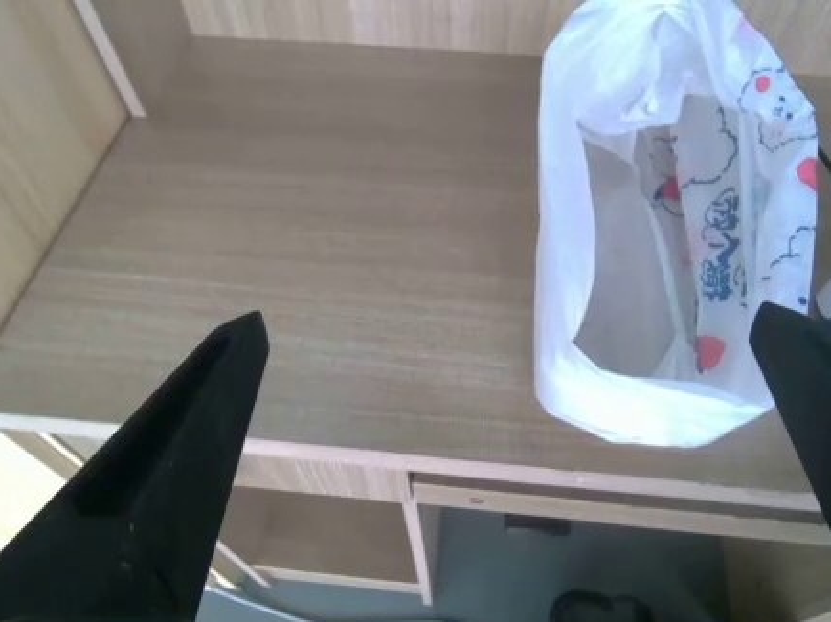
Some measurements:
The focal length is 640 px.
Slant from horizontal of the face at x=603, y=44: 79°
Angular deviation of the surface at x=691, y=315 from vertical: 47°
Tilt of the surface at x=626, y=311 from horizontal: 2°
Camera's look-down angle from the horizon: 54°
